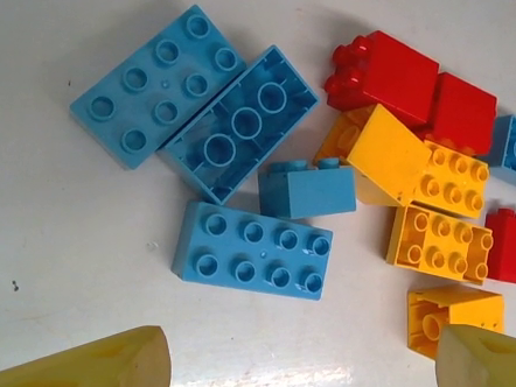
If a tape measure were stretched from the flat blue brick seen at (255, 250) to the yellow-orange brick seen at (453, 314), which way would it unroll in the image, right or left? right
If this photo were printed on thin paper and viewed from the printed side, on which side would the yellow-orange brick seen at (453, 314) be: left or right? right
